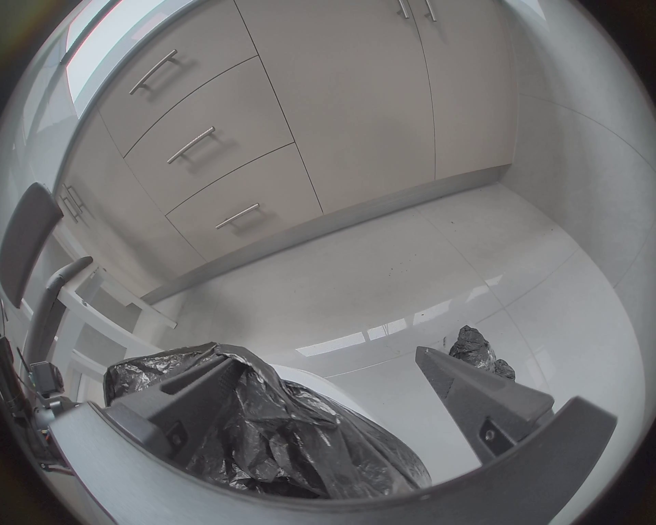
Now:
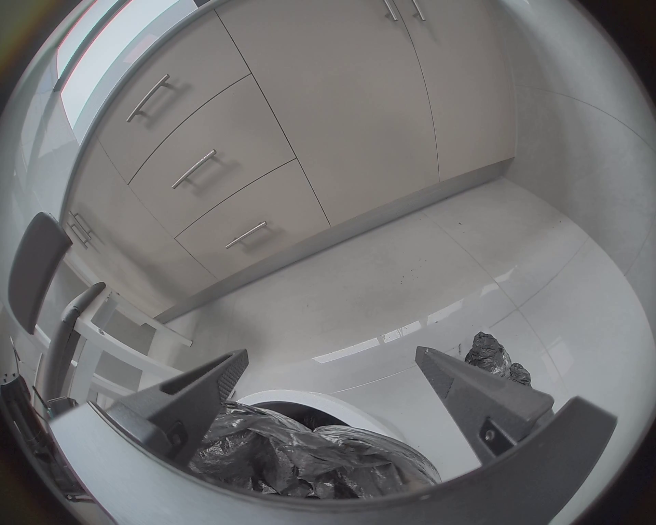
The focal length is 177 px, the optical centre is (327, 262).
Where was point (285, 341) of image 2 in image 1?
[270, 326]
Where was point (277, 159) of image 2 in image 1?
[276, 141]
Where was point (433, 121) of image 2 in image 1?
[434, 119]
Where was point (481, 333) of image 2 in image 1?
[466, 327]
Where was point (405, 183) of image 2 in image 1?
[401, 177]
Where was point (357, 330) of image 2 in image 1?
[342, 318]
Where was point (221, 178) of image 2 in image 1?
[217, 157]
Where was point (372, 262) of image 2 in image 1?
[362, 253]
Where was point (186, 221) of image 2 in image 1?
[178, 199]
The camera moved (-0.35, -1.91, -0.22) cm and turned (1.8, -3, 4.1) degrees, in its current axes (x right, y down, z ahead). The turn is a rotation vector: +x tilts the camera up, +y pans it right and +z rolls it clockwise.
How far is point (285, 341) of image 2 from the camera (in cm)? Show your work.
Same point in image 1: (270, 326)
Lens distortion: small
With the camera's turn undone = (270, 326) rotated by (-1.8, 3, -4.1) degrees = (284, 335)
Disparity in y = 335 - 341 = -6 px, too small to triangulate
Depth by eye ~ 45.7 cm
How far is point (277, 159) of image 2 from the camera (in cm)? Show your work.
Same point in image 1: (276, 141)
Lens distortion: too large to triangulate
Depth by eye ~ 37.6 cm
